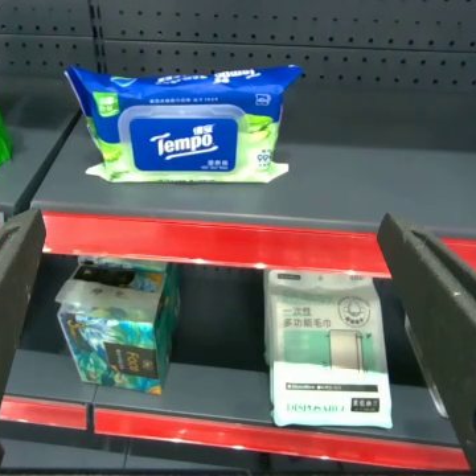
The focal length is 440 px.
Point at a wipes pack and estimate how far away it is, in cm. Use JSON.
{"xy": [180, 127], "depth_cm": 37.8}
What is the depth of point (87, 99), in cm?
37.8
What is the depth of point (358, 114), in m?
0.531
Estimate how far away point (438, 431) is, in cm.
64.7
